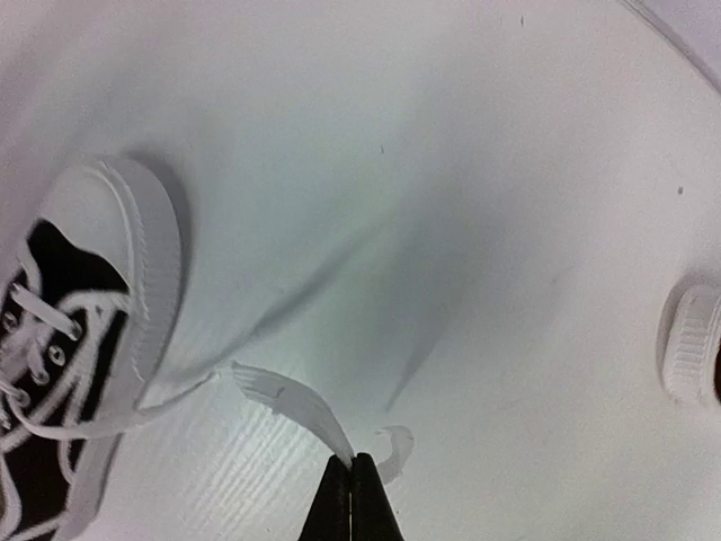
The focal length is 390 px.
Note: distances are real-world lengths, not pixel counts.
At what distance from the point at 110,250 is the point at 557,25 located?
0.296 meters

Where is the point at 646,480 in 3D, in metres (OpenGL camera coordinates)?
(0.193, -0.138, -0.178)

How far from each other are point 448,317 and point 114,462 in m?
0.211

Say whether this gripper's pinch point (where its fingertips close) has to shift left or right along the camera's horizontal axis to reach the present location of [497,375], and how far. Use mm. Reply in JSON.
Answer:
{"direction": "right", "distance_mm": 72}

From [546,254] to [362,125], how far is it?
0.120 m

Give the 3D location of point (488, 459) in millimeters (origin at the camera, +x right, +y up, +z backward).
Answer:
(72, -100, -182)

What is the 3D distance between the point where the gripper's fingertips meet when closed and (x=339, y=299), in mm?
103

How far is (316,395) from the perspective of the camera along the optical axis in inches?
7.36

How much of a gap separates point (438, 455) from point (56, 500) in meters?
0.203

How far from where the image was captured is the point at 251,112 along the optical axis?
196 mm

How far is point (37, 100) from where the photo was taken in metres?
0.200

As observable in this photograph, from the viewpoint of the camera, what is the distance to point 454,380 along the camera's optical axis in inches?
7.30

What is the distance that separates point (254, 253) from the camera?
0.626 feet

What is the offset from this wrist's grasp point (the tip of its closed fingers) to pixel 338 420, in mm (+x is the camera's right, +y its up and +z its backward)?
(-9, -24, -91)

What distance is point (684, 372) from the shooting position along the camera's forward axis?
15.7cm

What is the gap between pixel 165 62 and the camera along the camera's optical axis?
0.200 metres

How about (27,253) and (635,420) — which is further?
(635,420)

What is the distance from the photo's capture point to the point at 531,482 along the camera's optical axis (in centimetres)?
18.1

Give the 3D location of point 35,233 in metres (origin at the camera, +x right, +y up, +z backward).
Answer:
(-0.161, 0.019, -0.151)

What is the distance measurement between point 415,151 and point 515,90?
7.6 centimetres

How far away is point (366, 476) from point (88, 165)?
0.181m

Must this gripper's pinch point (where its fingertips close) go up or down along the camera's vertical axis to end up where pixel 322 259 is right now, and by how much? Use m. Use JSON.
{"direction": "up", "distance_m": 0.057}

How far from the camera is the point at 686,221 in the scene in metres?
0.190

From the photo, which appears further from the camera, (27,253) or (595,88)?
(595,88)
